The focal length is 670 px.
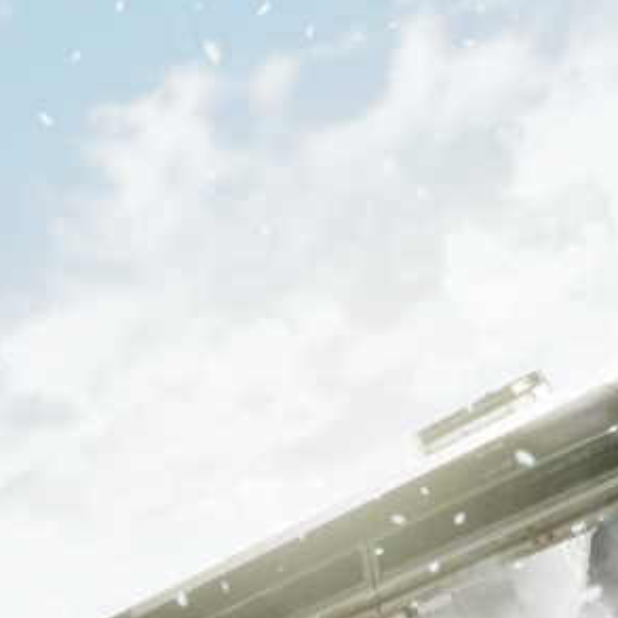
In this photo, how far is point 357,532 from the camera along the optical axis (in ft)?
31.6

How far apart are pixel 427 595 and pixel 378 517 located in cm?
262

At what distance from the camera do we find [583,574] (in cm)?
603

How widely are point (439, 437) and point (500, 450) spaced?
3.49 meters

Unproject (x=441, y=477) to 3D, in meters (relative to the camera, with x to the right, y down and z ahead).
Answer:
(1.88, 2.53, 9.75)

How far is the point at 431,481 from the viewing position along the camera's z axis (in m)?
9.80

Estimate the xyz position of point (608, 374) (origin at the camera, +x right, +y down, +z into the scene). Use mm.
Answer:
(4113, 1043, 9939)

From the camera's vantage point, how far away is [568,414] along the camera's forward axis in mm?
9494

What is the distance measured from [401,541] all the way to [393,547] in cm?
22

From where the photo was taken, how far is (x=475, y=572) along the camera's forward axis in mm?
7090

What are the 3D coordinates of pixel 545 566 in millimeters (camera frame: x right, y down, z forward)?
(2158, 2429, 6201)

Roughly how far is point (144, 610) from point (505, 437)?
685 centimetres

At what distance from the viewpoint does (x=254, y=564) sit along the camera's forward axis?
1041cm

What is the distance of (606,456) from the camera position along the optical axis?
12759 millimetres

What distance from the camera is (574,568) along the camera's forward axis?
605 cm

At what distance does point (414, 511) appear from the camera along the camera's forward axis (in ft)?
30.6

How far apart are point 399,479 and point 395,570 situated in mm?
2764

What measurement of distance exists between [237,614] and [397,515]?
5533mm
